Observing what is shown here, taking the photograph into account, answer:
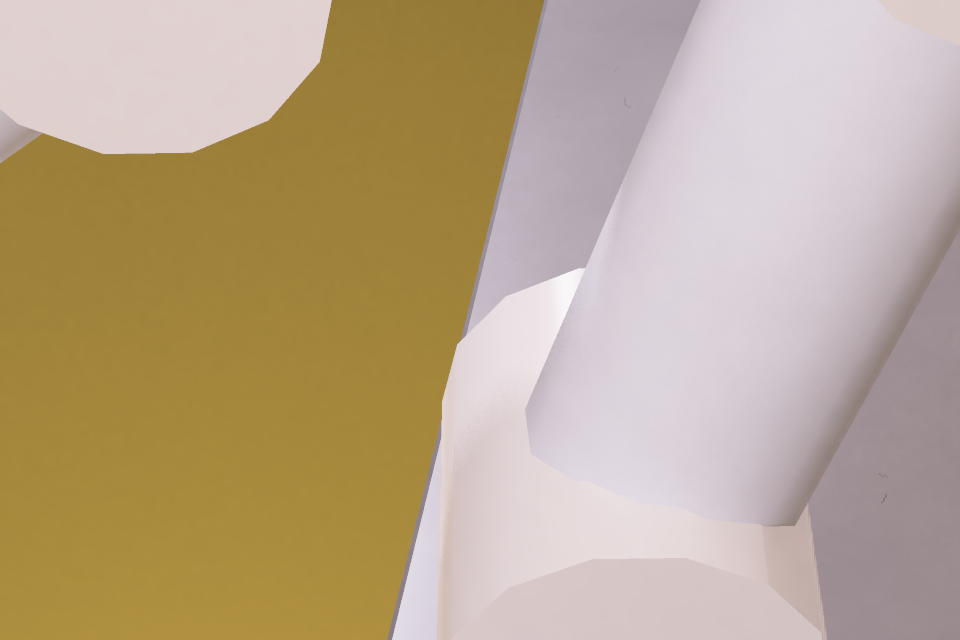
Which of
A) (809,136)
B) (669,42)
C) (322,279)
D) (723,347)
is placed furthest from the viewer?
(322,279)

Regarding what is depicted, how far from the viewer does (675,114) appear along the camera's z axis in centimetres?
48.3

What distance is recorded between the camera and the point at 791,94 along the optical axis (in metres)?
0.455

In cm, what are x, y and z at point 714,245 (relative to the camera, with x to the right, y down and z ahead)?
(4.7, -1.5, 48.0)

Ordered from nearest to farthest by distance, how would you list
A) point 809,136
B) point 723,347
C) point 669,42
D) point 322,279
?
point 809,136
point 723,347
point 669,42
point 322,279

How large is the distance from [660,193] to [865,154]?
4.9 cm

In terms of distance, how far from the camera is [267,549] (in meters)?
1.943

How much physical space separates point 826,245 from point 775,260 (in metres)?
0.011

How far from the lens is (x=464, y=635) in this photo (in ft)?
1.724

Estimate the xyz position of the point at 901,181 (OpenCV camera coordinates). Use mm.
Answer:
(81, -27, 461)

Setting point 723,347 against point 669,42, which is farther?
point 669,42

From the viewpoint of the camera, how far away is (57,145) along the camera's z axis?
2364 millimetres

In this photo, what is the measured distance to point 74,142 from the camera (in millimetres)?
536

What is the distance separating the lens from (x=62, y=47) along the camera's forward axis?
0.519 metres

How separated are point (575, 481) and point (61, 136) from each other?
0.452 ft

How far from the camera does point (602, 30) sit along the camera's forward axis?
1.010 metres

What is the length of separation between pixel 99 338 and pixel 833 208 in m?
1.729

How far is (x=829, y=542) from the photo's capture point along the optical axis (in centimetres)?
78.4

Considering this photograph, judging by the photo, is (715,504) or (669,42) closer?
(715,504)

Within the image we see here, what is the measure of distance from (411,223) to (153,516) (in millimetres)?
428

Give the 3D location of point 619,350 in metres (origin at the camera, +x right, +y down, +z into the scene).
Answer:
(0.030, 0.006, 0.508)

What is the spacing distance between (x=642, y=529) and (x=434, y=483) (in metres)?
0.300
